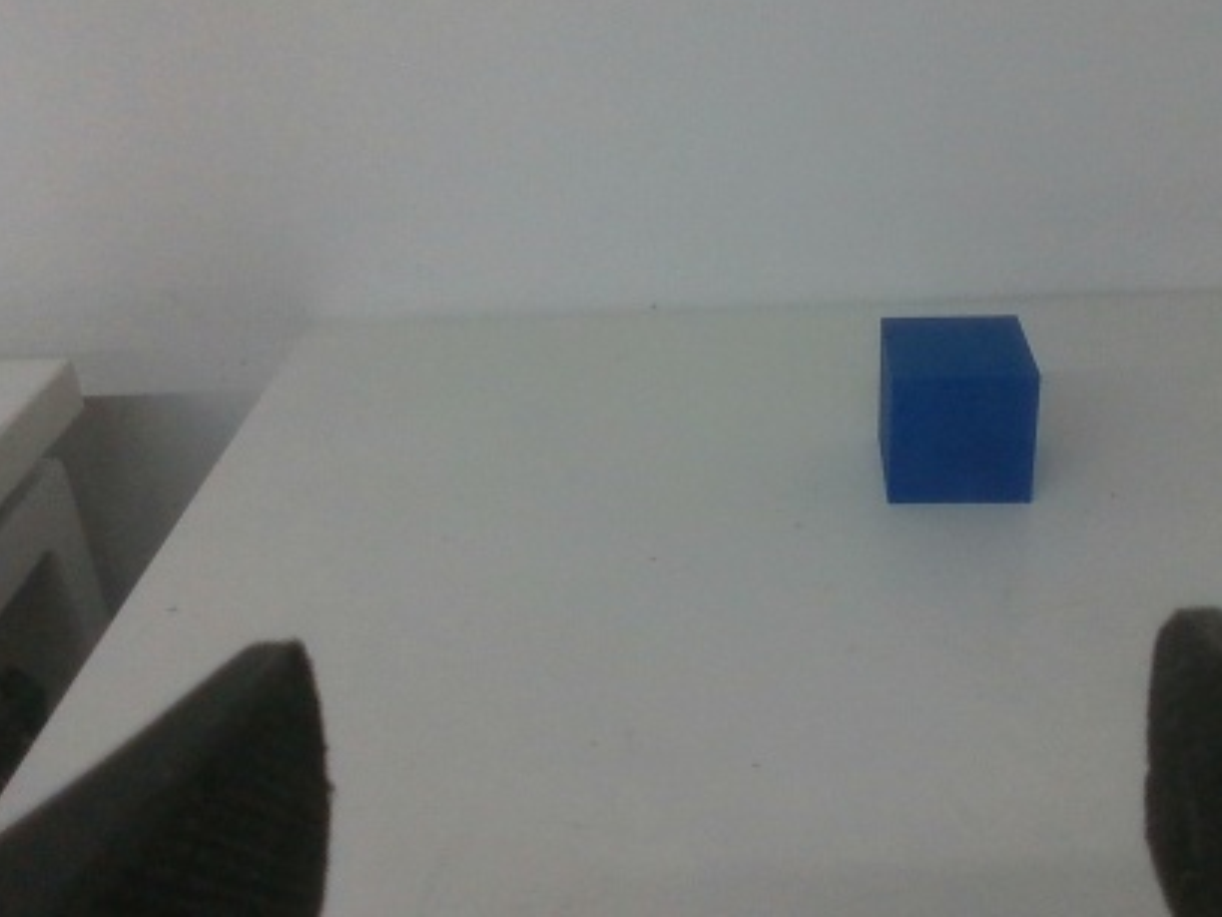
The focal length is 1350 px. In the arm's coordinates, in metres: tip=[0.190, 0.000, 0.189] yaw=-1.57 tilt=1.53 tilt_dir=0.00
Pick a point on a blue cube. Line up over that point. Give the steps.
Blue cube: at (959, 388)
Spot straight below the gripper: below the image
Gap right in the image: about 0.078 m
Gap up in the image: about 0.321 m
Image right, in the arm's axes = (cos(yaw), sin(yaw)) = (cos(-1.57), sin(-1.57)) = (0.001, -1.000)
Image up, in the arm's axes = (-sin(yaw), cos(yaw)) = (1.000, 0.001)
Move = gap right * image right + gap up * image up = 0.078 * (0.001, -1.000) + 0.321 * (1.000, 0.001) = (0.321, -0.078) m
Target = tip + move = (0.190, 0.000) + (0.321, -0.078) = (0.511, -0.078) m
Distance to move = sqrt(0.321^2 + (-0.078)^2) = 0.330 m
Lined up to begin with (within 0.02 m)? 0.330 >= 0.02, so no
